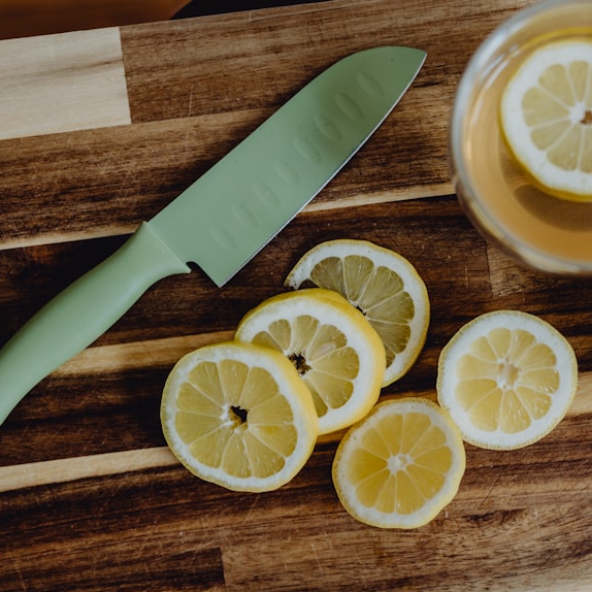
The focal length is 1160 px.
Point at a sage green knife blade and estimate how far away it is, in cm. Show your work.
Pixel: (285, 162)
Edge pixels: (177, 255), (413, 48)
Span in the image = sqrt((413 - 177)^2 + (255 - 48)^2) = 314 px
True span ≈ 11.9 cm
Depth = focal length * true span / span in the image = 1160 * 11.9 / 314 = 44.0 cm
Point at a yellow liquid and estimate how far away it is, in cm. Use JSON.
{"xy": [583, 219], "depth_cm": 41.2}
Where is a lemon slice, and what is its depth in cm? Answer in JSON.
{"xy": [585, 117], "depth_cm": 40.2}
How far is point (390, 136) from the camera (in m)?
0.454
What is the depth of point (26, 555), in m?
0.459
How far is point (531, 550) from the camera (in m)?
0.462
